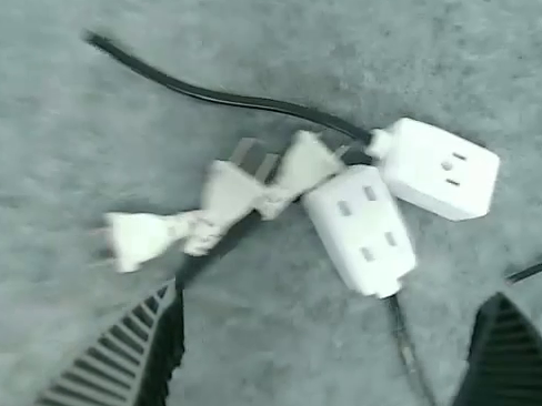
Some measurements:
depth to point (240, 402):
0.217m
point (63, 51) camera depth:
0.212m
lens-to-point (220, 156) distance:
0.224m
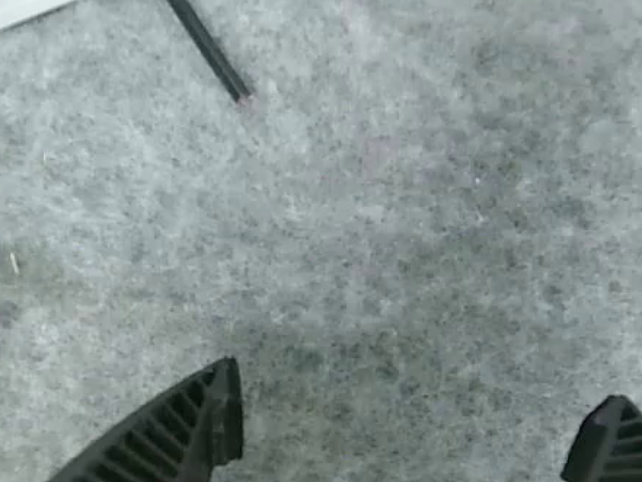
depth to point (291, 108):
0.144m
point (491, 105) camera depth:
0.152m
lens-to-point (472, 306) distance:
0.146m
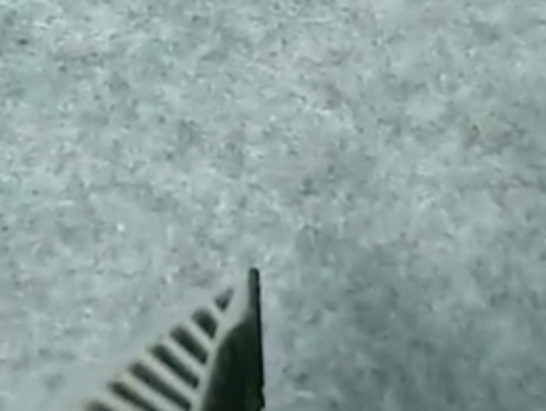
depth to point (469, 118):
0.181m
point (443, 36) camera depth:
0.186m
lens-to-point (385, 342) distance:
0.170m
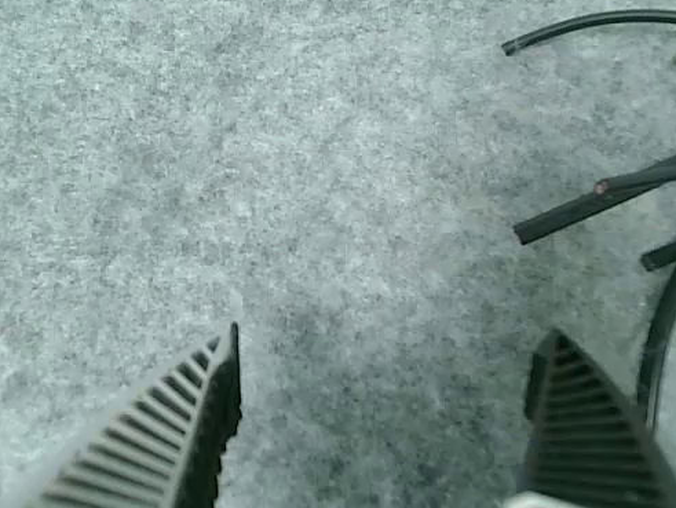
depth to point (602, 62):
0.181m
point (660, 32) camera depth:
0.184m
lens-to-point (426, 41) distance:
0.181m
